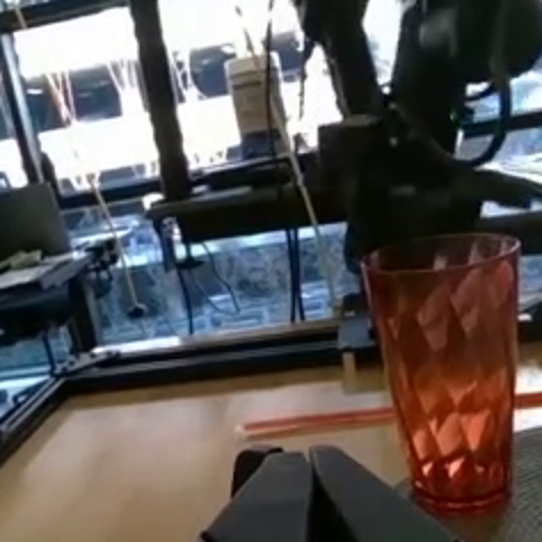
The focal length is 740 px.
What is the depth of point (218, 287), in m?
3.204
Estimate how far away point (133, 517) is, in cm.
54.5
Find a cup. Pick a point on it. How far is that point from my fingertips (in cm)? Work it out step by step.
Where the fingertips would meet: at (308, 479), depth ≈ 11.0 cm
Cup: at (440, 277), depth ≈ 40.8 cm
Ahead = object depth − fingertip depth = 40.8 − 11.0 = 29.8 cm
Right of the fingertips ≈ 10.0 cm
Down from the fingertips ≈ -5.9 cm
Distance = √(ahead² + right² + down²) = √(29.8² + 10.0² + (-5.9)²) = 32.0 cm
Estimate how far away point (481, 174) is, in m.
0.512
